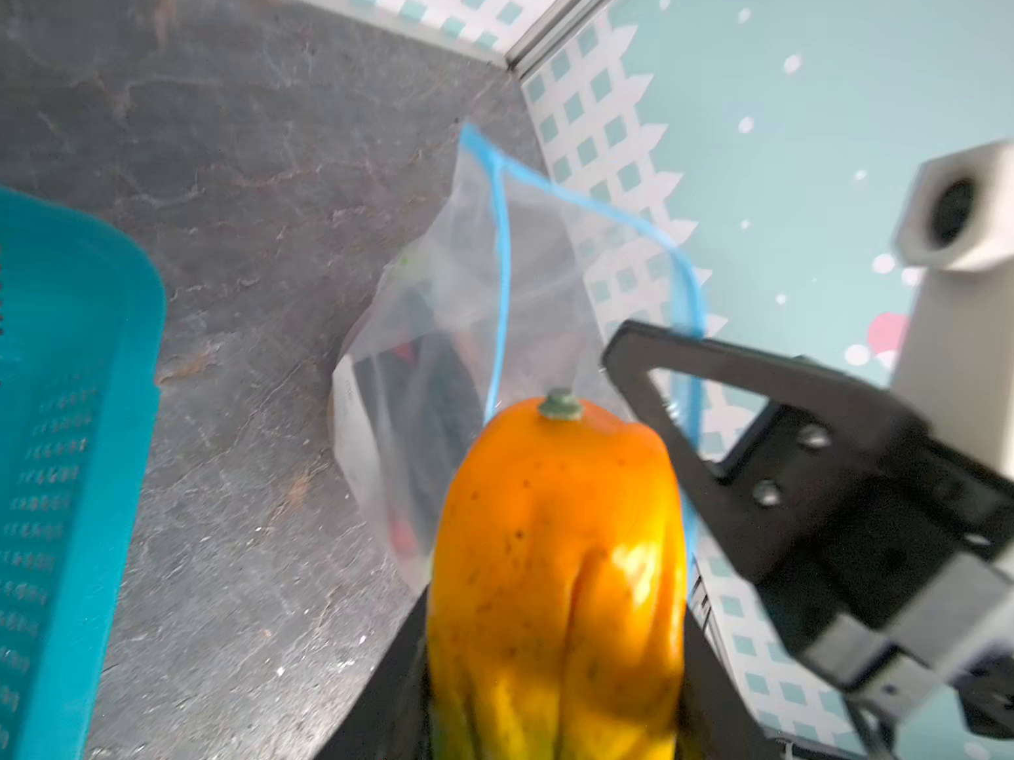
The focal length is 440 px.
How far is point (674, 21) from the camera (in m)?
0.52
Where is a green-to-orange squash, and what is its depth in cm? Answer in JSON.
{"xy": [557, 591], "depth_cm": 5.9}
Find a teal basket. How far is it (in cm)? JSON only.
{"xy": [33, 291], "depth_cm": 19.5}
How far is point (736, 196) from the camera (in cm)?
52.2
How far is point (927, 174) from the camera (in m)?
0.14
